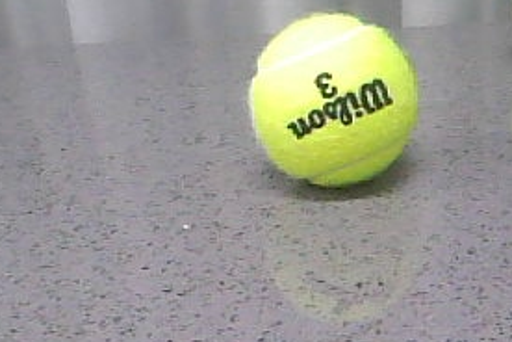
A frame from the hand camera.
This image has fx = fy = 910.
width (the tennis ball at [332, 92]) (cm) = 6.6
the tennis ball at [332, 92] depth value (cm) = 34.2
